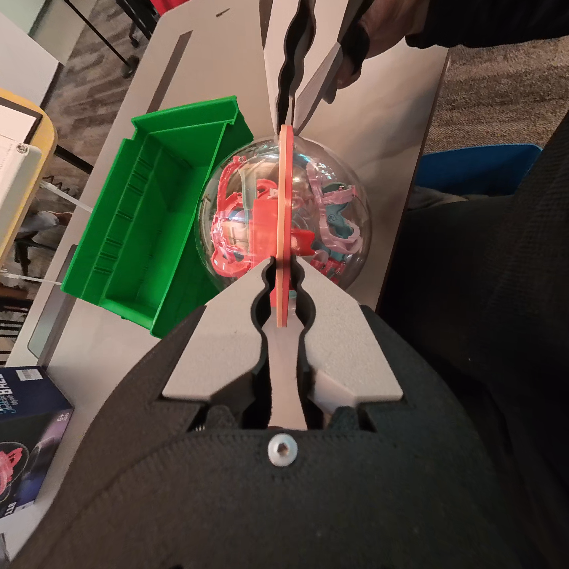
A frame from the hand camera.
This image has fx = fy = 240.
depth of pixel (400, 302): 33.4 cm
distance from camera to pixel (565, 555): 16.1 cm
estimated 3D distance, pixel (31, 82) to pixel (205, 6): 454.9 cm
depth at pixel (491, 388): 21.2 cm
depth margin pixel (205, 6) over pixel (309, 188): 40.7 cm
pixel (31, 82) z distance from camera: 315.8 cm
